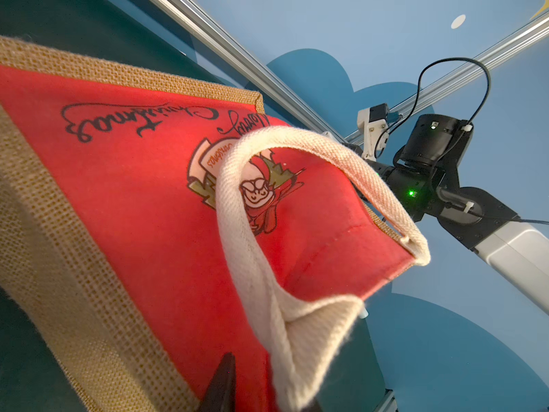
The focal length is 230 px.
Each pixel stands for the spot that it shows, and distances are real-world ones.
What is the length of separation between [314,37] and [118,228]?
0.492 metres

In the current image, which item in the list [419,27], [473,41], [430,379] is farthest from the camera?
[430,379]

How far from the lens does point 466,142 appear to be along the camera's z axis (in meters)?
0.311

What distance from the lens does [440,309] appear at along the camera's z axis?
59.6 centimetres

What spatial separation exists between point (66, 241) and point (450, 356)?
2.543 ft

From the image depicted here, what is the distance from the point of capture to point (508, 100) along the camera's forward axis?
21.90 inches

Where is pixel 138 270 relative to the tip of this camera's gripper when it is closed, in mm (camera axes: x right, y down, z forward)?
(-55, -25, 6)

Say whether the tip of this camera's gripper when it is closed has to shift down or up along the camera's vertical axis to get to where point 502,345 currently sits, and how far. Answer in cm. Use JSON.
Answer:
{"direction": "down", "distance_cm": 22.9}

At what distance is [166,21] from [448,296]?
31.35 inches

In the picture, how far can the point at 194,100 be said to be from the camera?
0.680ft

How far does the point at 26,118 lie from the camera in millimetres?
110

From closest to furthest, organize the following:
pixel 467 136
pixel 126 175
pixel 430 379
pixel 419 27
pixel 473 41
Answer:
pixel 126 175 < pixel 467 136 < pixel 419 27 < pixel 473 41 < pixel 430 379

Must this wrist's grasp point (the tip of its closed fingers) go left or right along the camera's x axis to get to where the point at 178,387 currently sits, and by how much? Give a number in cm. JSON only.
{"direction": "left", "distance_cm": 2.9}

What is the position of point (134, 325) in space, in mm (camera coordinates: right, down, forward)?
(-56, 44, 87)

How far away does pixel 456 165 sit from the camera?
316mm

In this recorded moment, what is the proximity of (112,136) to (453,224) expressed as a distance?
1.227ft

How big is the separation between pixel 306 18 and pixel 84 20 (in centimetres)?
34.3

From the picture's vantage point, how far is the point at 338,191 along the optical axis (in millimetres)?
151

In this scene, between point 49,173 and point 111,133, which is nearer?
point 49,173

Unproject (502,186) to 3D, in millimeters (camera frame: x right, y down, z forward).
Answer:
(502, -40, 549)

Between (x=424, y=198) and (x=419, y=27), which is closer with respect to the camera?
(x=424, y=198)

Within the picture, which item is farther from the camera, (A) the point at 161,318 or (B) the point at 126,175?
(B) the point at 126,175

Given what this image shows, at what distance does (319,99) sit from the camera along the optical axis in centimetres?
59.7

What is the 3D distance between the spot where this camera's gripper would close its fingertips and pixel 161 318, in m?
0.042

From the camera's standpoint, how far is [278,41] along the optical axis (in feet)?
1.469

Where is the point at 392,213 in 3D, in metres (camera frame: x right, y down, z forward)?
(0.071, 0.004, 0.146)

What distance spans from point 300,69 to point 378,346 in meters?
0.710
